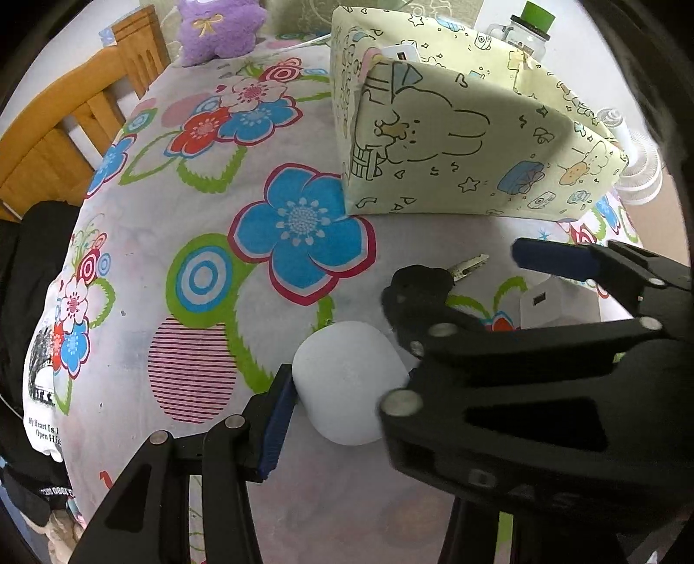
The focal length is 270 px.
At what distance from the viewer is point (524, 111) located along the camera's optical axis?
7.3 cm

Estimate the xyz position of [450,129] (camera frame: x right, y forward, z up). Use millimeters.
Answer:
(42, 89, 73)

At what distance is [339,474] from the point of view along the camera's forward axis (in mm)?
113

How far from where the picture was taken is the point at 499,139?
3.60 inches

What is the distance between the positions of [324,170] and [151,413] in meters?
0.186

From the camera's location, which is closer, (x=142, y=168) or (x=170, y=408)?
(x=170, y=408)

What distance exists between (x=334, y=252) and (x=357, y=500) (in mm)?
135

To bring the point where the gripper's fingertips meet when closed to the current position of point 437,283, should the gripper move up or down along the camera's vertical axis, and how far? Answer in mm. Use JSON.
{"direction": "up", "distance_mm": 46}

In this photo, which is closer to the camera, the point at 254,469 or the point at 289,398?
the point at 254,469

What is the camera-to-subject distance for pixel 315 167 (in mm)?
163

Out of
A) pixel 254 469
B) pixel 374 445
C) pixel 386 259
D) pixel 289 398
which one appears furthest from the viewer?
pixel 386 259

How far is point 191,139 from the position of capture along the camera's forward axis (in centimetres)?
16.7

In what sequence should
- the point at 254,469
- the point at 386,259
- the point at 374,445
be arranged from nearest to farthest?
the point at 254,469, the point at 374,445, the point at 386,259

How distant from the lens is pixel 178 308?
12.8 cm

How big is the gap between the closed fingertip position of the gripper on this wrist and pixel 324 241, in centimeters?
7.3

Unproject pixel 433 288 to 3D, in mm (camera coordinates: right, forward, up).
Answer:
(46, 140, 8)

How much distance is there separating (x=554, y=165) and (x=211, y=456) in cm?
20.1

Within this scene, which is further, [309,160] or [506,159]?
[309,160]

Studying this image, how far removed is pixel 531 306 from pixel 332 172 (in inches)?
6.09

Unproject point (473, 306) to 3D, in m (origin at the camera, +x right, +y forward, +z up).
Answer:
(0.073, 0.146, -0.002)

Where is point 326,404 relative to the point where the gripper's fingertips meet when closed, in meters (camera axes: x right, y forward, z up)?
(-0.009, -0.031, -0.005)

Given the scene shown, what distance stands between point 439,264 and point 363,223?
51mm

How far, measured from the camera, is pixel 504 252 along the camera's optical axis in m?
0.159

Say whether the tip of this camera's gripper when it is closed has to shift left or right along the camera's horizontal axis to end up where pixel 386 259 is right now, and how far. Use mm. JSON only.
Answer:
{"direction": "right", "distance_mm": 21}

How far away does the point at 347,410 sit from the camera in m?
0.099

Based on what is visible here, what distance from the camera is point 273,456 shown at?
0.072 m

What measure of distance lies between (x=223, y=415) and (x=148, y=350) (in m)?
0.059
